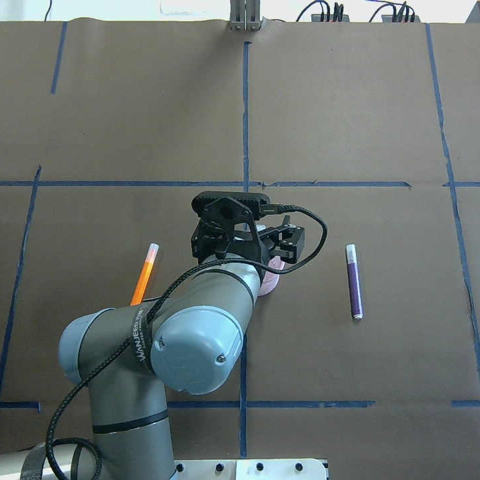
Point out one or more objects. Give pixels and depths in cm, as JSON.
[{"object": "aluminium frame post", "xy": [245, 15], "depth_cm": 99.2}, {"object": "purple highlighter pen", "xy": [351, 250], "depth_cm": 85.2}]
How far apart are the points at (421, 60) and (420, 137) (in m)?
0.19
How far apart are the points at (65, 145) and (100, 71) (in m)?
0.18
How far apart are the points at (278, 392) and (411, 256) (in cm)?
34.1
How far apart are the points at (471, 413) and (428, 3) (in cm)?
100.4
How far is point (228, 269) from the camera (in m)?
0.49
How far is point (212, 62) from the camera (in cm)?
100.2
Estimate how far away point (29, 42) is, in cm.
101.9
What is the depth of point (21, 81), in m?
0.98
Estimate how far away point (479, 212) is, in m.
0.88
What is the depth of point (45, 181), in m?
0.90
